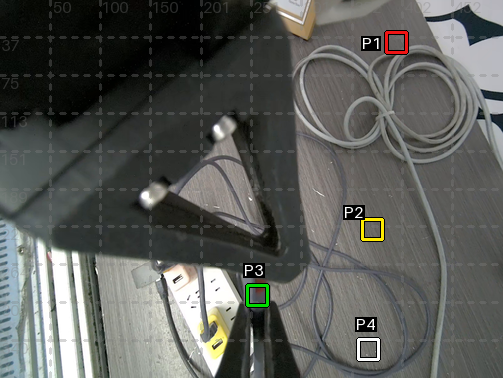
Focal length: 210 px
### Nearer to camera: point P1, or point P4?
The closer one is point P4.

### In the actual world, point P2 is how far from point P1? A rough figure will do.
About 346mm.

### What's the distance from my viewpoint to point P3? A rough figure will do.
About 81mm from the camera.

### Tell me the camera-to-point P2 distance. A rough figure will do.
About 334mm from the camera.

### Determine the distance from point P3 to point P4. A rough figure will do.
roughly 329mm

